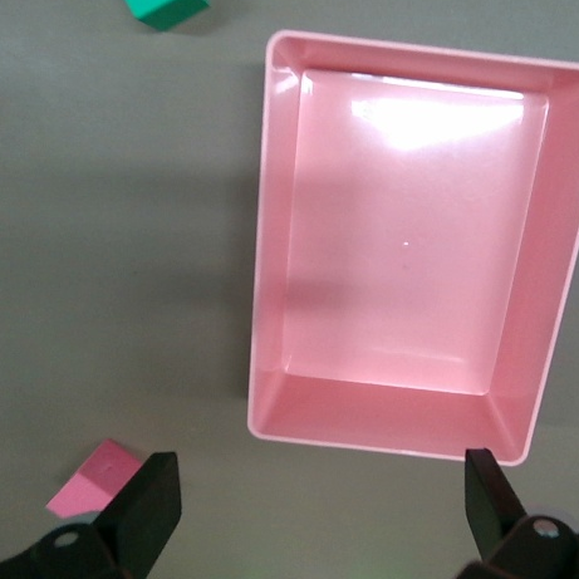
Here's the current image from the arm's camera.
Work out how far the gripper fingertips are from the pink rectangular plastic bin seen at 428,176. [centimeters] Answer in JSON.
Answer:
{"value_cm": 32.9}
